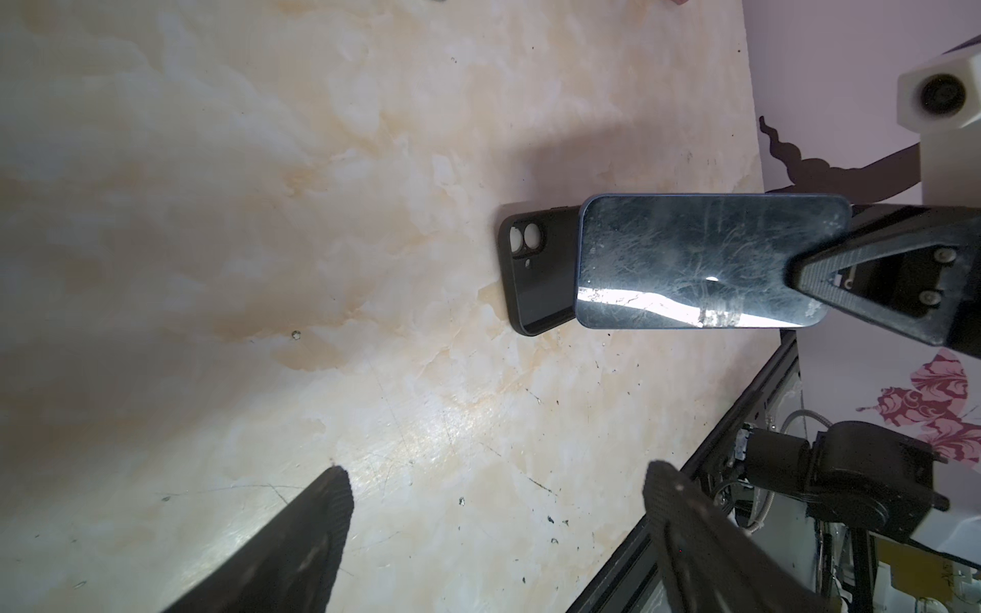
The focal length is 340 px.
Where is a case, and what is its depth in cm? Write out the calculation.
Position in the image: (535, 276)
Edge pixels: (533, 336), (539, 211)
Apparent span = sqrt((539 - 533)^2 + (336 - 211)^2) = 125 px
Actual span: about 7.9 cm
Distance = focal length * actual span / apparent span = 340 * 7.9 / 125 = 21.5 cm
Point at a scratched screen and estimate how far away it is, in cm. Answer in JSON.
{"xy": [705, 265], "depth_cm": 18.9}
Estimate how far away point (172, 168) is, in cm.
12.6
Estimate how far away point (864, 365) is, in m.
0.554
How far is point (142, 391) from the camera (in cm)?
12.0
